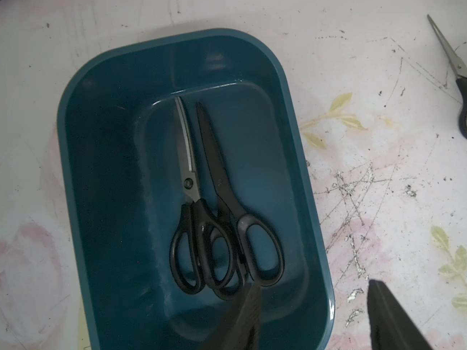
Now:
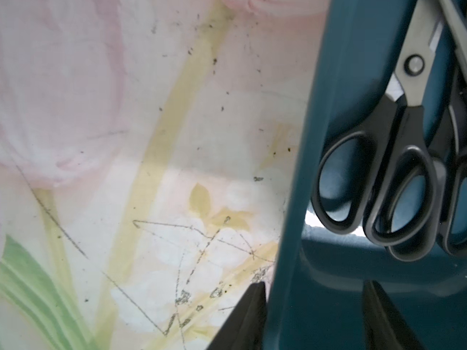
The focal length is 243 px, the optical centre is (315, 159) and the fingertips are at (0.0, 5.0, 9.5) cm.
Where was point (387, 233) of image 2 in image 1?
[217, 282]
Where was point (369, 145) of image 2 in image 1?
[190, 236]
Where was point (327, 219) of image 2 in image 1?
[187, 287]
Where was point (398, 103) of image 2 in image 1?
[189, 204]
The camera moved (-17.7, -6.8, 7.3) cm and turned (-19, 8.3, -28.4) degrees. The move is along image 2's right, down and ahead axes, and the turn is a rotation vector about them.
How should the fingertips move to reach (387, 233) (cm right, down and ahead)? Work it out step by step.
In image 1: (217, 282)
Lens distortion: small
Without the rotation = (217, 282) rotated by (19, -8.3, 28.4) degrees = (154, 133)
Parallax in x = 154 − 387 = -233 px
Pixels from centre = 154 − 315 = -161 px
Depth = (focal length × move right − pixels from centre × move ahead) / parallax = (243 × (-17.7) − (-161) × 7.3) / (-233) = (-4301.1 − (-1175.3)) / (-233) = -3125.8 / (-233) = 13.4 cm
Right of the camera ≈ 4.0 cm
Down from the camera ≈ 3.8 cm
Offset = (right, down, depth) − fingertips = (4.0, 3.8, 13.4) − (0.0, 5.0, 9.5) = (4.0, -1.2, 3.9) cm
Between the fingers? no
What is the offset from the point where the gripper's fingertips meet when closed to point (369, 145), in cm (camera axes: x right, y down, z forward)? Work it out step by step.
In image 1: (190, 236)
Lens distortion: small
Without the rotation = (190, 236) rotated by (19, -8.3, 28.4) degrees = (140, 76)
Parallax in x = 140 − 369 = -229 px
Pixels from centre = 140 − 315 = -175 px
Depth = (focal length × move right − pixels from centre × move ahead) / parallax = (243 × (-17.7) − (-175) × 7.3) / (-229) = (-4301.1 − (-1277.5)) / (-229) = -3023.6 / (-229) = 13.2 cm
Right of the camera = (x − centre x) × depth / focal length = (369 − 315) × 13.2 / 243 = 2.9 cm
Down from the camera = (y − centre y) × depth / focal length = (145 − 159) × 13.2 / 243 = -0.8 cm
Offset = (right, down, depth) − fingertips = (2.9, -0.8, 13.2) − (0.0, 5.0, 9.5) = (2.9, -5.8, 3.7) cm
Between the fingers? no
